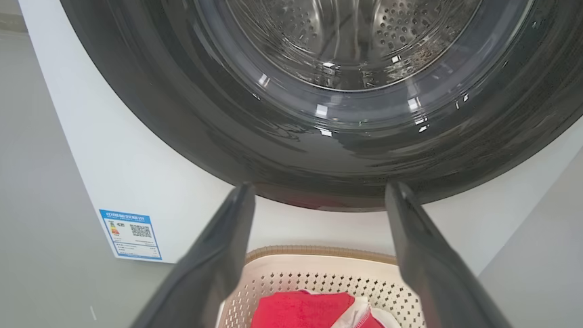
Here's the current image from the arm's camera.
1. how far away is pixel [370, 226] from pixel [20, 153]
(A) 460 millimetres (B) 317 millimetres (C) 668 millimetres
(C) 668 millimetres
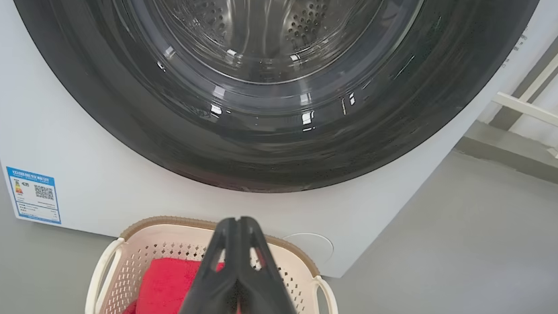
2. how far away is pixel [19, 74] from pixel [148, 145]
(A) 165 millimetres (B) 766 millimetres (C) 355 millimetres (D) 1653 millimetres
(A) 165 millimetres
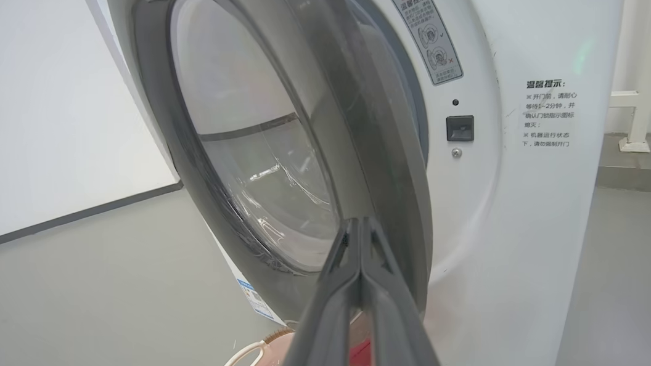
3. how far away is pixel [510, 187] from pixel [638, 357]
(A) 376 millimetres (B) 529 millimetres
(B) 529 millimetres
